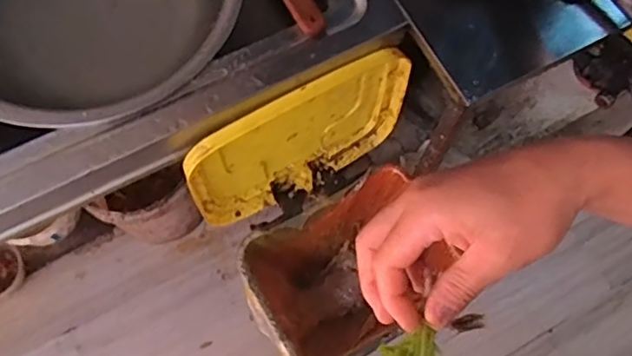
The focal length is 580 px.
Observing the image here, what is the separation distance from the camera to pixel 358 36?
762 millimetres

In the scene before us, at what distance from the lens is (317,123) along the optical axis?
37.04 inches

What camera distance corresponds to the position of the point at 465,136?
1.255 m

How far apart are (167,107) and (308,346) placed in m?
0.479

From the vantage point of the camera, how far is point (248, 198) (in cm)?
99.1

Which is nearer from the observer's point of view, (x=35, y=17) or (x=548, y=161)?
(x=548, y=161)

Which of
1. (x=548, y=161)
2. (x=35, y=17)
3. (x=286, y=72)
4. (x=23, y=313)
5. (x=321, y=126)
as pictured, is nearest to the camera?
(x=548, y=161)

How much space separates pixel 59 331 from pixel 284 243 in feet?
2.194

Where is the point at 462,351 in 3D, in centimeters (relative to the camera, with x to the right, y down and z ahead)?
(34.7, 41.1, 137.5)

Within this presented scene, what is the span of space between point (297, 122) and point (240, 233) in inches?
24.17

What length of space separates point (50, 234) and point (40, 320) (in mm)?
204

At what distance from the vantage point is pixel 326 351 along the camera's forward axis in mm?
980

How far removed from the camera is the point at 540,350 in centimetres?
139.4

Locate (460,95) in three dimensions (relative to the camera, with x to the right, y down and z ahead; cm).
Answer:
(18.5, -10.5, 74.0)

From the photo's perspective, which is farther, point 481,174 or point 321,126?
point 321,126

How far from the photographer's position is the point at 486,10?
0.771m

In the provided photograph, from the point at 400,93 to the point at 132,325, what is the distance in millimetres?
876

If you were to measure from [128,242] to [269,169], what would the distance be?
0.618 metres

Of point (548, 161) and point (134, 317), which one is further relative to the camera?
point (134, 317)

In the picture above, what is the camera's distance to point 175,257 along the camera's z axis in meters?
1.426

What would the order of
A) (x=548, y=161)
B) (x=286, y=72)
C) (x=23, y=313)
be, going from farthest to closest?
(x=23, y=313)
(x=286, y=72)
(x=548, y=161)

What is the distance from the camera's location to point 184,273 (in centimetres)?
141.6

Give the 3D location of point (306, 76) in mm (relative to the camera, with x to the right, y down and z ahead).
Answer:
(-13, -131, 753)
